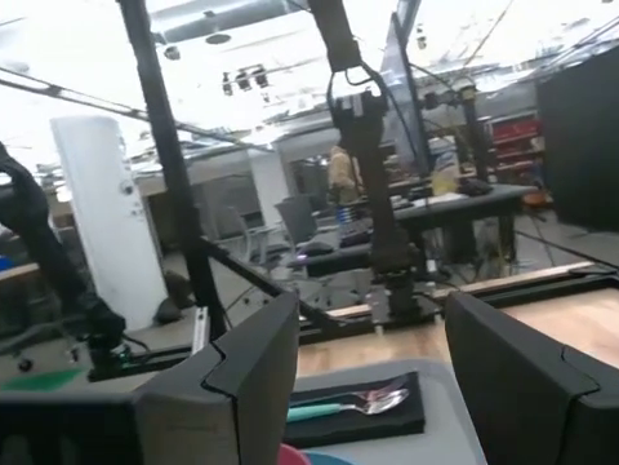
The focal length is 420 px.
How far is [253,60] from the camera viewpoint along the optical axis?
14.104 feet

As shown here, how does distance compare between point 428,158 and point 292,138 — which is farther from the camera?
point 292,138

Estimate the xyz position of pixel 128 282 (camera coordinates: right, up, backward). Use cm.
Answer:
(-163.5, -45.0, -386.7)

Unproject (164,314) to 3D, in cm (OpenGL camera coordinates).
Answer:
(-150.3, -85.2, -442.4)

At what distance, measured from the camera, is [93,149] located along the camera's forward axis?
3.661 metres

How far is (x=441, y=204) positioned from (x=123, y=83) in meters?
3.498

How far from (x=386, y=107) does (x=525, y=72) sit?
175.49 inches

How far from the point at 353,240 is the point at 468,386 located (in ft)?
4.194

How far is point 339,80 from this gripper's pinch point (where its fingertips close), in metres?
0.568

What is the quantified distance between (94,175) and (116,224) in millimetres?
451

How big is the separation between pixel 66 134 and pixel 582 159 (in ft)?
15.779

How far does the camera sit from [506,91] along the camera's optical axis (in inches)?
171.04

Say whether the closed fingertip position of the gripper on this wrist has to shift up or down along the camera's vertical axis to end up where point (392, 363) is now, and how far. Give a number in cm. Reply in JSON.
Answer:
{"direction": "down", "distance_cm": 16.2}

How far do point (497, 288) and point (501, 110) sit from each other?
423.6cm

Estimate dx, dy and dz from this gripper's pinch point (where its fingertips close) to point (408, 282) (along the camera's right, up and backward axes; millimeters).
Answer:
(167, -73, -659)

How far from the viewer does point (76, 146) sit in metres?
3.605

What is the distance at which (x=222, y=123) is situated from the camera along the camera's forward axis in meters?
4.446

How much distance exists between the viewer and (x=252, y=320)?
0.283 feet

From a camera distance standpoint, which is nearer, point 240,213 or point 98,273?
point 98,273

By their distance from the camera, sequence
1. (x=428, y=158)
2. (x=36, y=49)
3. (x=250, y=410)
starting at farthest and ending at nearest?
(x=36, y=49) > (x=428, y=158) > (x=250, y=410)

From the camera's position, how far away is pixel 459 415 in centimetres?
45.4

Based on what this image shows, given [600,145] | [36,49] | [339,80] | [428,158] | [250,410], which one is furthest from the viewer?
[600,145]

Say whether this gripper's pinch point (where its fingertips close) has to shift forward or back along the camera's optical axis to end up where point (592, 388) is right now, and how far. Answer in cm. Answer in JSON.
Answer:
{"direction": "back", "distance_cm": 5.1}

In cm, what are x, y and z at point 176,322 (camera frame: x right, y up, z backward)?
(-139.4, -94.0, -445.6)

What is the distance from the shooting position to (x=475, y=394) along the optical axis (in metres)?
0.087

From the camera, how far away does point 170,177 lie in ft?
2.534

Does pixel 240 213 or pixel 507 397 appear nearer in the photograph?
pixel 507 397
